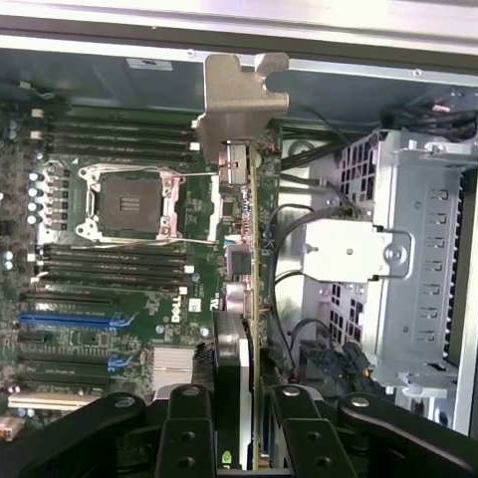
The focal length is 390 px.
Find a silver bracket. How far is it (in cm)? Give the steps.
Pixel: (346, 251)
Edge pixels: (306, 248), (409, 256)
Apparent size = √((409 − 306)² + (256 − 248)²) = 103 px
Physical size ≈ 8.3 cm
Depth = focal length × physical size ÷ apparent size = 390 × 8.3 ÷ 103 = 31.4 cm
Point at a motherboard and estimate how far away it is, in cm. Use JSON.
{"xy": [112, 239], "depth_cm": 38.0}
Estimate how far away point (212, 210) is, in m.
0.383
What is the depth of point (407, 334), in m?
0.314
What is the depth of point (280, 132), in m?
0.382
